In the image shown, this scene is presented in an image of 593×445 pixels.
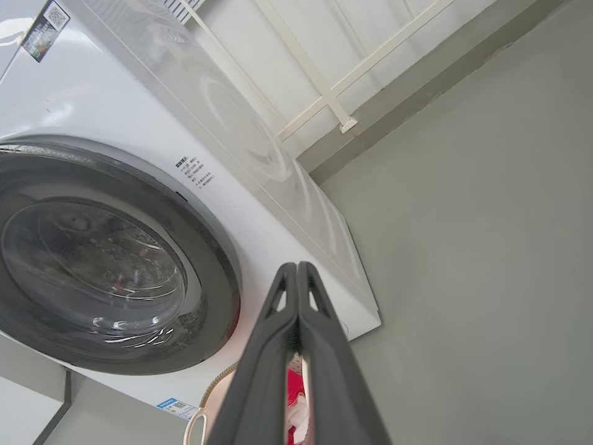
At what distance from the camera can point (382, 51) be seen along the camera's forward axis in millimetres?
1209

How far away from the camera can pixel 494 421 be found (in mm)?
393

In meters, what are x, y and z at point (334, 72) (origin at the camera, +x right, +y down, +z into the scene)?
(0.153, -0.606, 1.280)

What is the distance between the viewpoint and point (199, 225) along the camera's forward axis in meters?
0.422

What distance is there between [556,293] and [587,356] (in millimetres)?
106

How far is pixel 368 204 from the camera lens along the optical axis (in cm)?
100.1

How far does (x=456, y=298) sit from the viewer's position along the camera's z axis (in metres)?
0.566

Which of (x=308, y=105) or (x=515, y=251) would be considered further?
(x=308, y=105)

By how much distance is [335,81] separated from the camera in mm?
1295

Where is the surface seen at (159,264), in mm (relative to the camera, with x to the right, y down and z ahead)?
(-253, 77, 544)

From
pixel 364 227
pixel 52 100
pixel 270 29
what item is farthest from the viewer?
pixel 270 29

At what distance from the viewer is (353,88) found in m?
1.385

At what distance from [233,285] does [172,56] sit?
0.383 m

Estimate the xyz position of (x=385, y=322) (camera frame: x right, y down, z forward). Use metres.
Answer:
(0.189, 0.214, 0.635)

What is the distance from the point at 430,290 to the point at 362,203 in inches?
17.81

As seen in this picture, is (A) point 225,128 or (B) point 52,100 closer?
(B) point 52,100

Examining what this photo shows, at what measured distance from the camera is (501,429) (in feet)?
1.250

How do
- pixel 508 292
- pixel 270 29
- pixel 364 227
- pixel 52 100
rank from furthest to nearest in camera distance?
1. pixel 270 29
2. pixel 364 227
3. pixel 508 292
4. pixel 52 100

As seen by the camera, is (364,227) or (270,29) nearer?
(364,227)

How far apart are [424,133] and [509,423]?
0.911m

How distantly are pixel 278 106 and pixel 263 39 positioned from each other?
0.811 ft

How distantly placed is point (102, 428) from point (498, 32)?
2085mm

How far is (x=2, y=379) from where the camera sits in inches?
52.96
